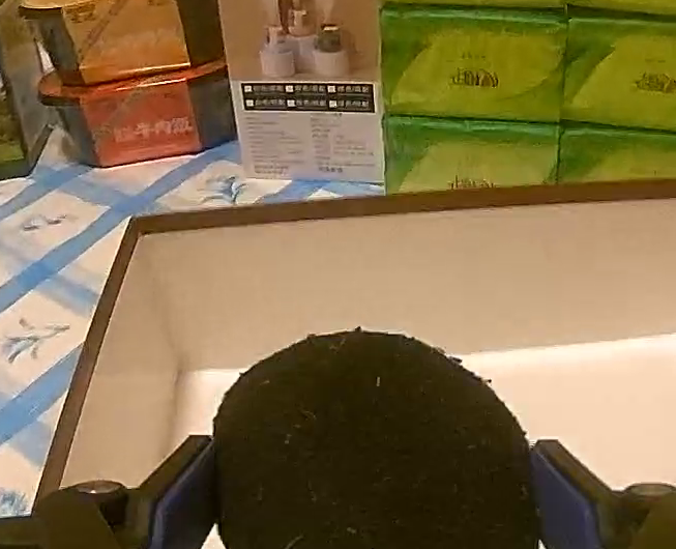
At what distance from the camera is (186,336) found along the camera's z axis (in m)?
0.453

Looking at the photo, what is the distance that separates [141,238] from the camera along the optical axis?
410mm

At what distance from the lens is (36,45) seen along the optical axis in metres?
0.738

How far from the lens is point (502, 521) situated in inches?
5.05

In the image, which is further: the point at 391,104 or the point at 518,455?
the point at 391,104

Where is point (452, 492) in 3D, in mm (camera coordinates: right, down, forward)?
(20, 39, 132)

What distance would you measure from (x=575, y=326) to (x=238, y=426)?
1.117ft

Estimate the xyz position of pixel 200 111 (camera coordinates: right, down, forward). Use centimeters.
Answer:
(-12.6, -14.8, 68.7)

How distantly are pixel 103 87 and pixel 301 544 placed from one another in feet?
2.006

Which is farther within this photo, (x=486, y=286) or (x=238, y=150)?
(x=238, y=150)

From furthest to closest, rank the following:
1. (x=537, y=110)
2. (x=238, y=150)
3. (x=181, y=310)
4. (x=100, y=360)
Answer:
(x=238, y=150), (x=537, y=110), (x=181, y=310), (x=100, y=360)

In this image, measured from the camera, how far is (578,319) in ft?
1.463

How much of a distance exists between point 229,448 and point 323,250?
27.3 cm

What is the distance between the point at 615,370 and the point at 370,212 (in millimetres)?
177

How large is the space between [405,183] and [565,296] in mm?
187

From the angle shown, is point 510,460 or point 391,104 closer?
point 510,460

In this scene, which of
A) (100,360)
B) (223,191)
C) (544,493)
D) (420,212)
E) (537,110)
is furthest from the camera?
(223,191)

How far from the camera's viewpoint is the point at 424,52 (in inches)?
20.67

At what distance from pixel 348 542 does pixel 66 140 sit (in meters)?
0.735

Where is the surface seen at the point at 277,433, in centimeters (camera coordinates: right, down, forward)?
(-1.2, 3.0, 14.5)

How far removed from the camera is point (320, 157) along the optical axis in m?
0.636

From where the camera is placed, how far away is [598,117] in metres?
0.517

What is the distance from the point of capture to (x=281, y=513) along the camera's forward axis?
134mm
